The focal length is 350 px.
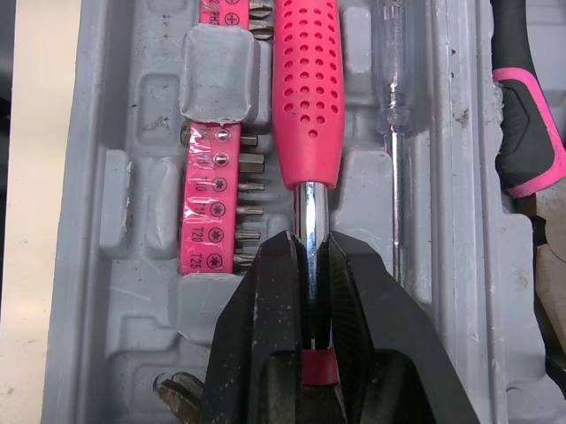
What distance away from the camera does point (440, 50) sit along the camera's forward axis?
11.0cm

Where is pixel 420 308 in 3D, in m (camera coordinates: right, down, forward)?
(0.026, 0.018, 0.066)

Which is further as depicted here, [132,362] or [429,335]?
[132,362]

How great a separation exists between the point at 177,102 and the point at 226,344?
87 millimetres

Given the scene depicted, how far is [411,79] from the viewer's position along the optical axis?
0.115 meters

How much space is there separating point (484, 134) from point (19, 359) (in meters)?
0.168

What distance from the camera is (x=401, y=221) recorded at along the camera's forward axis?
10.9 centimetres

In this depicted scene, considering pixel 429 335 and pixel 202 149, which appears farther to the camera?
pixel 202 149

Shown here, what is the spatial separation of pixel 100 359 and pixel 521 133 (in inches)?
5.98

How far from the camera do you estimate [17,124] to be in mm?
121

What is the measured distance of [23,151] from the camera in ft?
0.395

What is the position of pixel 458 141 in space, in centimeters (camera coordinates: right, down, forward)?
(5.5, -2.3, 10.8)

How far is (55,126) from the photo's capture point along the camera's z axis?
121mm

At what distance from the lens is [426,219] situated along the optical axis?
0.108 meters

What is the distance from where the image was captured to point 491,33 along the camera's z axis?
117mm

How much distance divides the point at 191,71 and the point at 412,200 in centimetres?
8.0

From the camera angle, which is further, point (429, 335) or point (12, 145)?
point (12, 145)

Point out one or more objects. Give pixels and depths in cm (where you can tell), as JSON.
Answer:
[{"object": "pink-handled hammer", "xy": [307, 87], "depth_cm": 10.1}, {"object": "clear screwdriver", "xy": [394, 80]}]
